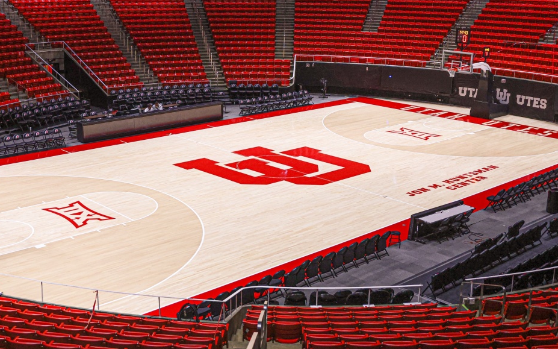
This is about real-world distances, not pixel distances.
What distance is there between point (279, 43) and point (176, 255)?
20.6 m

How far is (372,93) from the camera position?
3068cm

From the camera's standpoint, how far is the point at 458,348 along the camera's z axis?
7.20 meters

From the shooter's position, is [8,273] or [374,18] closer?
[8,273]

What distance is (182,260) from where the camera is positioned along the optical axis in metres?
12.9

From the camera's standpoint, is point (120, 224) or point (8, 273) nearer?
point (8, 273)

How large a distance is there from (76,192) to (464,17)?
21.8 metres

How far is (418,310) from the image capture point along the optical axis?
388 inches

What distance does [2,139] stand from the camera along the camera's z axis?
2022 centimetres

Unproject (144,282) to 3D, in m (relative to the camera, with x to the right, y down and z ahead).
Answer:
(-2.50, 2.00, 11.96)

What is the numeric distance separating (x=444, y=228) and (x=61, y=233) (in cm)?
845

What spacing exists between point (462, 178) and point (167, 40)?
17.1 m

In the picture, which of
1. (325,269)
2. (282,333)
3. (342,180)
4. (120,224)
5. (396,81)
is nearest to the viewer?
(282,333)

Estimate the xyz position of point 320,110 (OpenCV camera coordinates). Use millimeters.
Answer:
(1778, -2743, 27372)

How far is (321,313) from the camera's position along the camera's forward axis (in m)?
9.59

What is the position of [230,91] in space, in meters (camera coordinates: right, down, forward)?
(-2.16, -3.69, 28.47)

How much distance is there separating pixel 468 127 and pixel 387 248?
12347 mm

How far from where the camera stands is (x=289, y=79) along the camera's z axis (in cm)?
2941

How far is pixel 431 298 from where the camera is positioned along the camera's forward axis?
11.7 meters

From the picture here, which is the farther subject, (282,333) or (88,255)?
(88,255)

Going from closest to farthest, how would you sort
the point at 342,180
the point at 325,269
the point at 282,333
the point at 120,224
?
the point at 282,333, the point at 325,269, the point at 120,224, the point at 342,180

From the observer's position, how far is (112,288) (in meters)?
11.7

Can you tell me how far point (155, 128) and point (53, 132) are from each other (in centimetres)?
376
